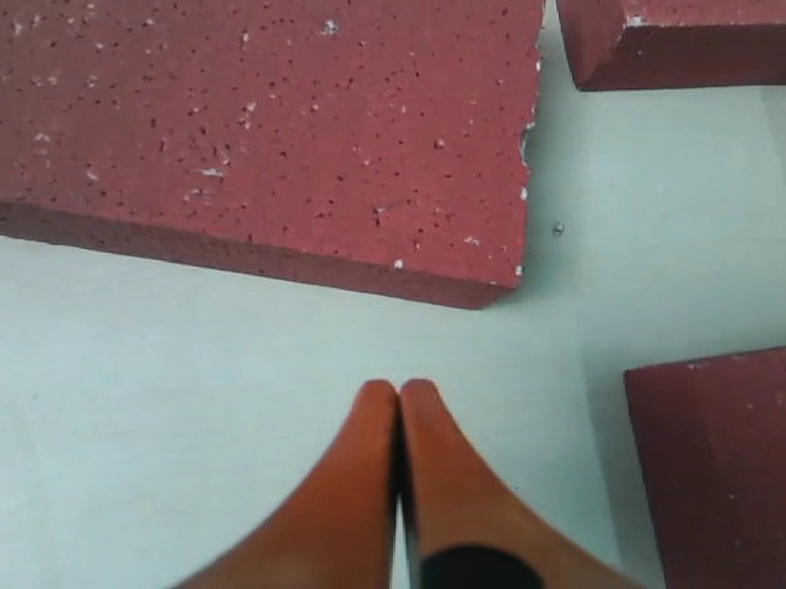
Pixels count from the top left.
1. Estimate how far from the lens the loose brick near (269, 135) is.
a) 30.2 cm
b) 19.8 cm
b
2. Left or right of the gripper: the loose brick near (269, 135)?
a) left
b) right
a
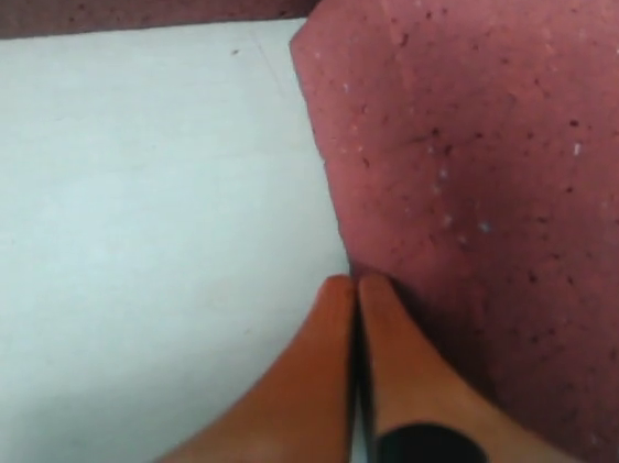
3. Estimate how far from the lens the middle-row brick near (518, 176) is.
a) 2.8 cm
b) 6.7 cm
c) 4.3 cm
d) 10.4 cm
d
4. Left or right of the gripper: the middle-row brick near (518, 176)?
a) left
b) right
b
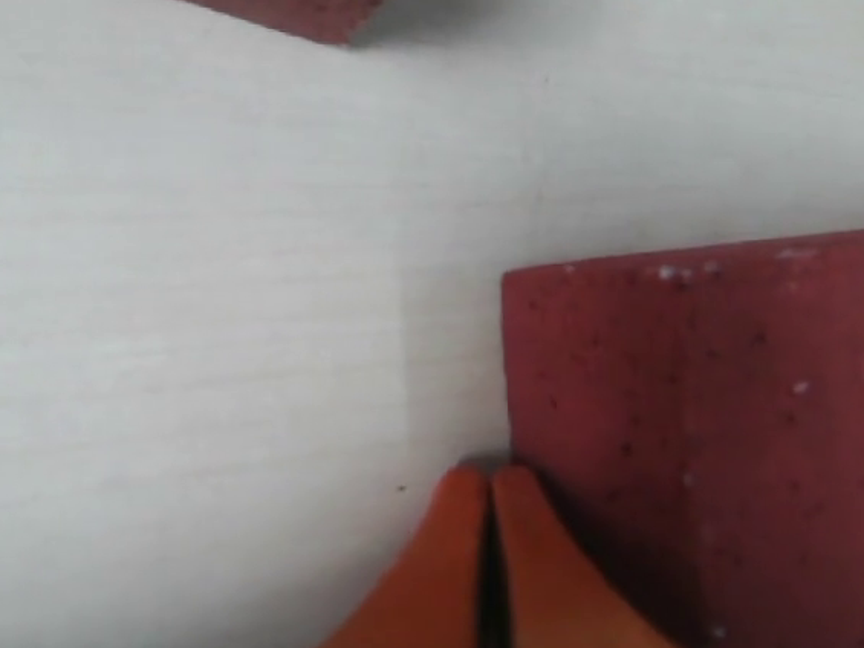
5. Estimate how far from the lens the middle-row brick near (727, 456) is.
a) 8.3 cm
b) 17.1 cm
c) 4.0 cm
a
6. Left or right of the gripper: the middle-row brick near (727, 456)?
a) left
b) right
b
